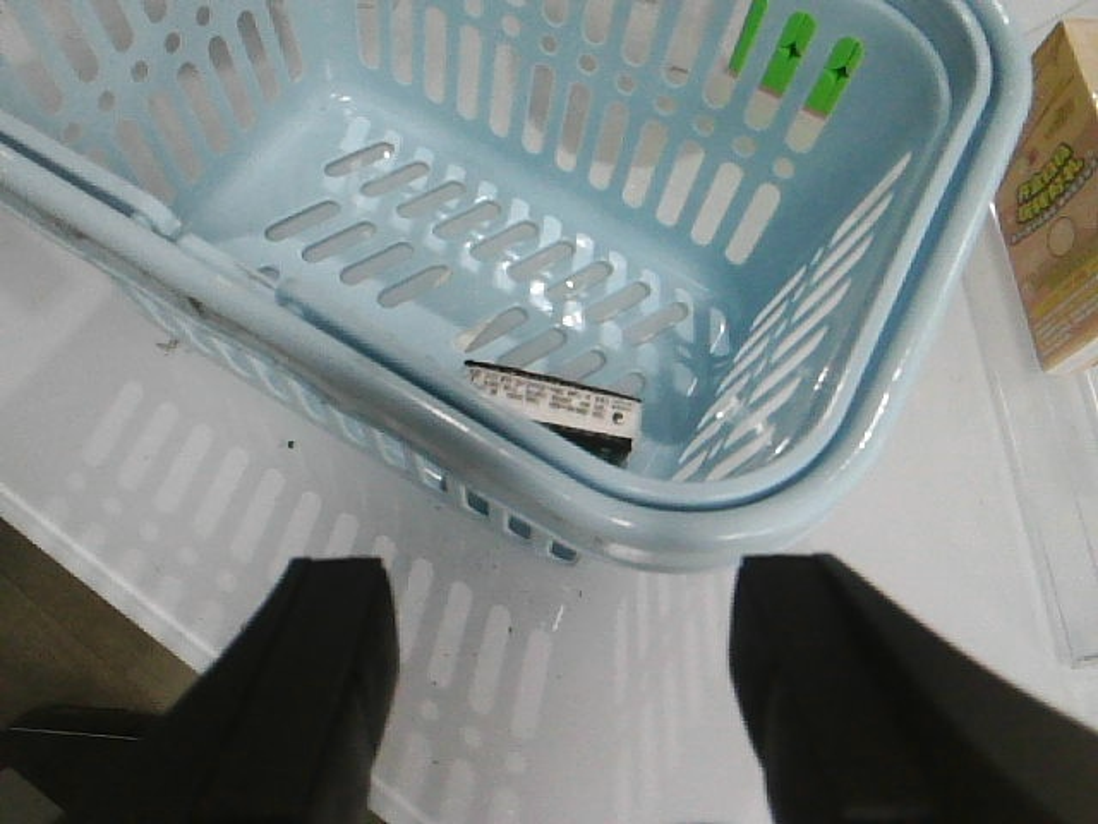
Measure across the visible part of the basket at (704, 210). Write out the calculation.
Physical span ≈ 21.1 cm
Opposite edges: (126, 284), (949, 284)
Span in the image = 949 - 126 = 823 px
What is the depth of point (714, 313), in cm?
42.1
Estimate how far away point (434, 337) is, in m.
0.40
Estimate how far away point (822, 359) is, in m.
0.23
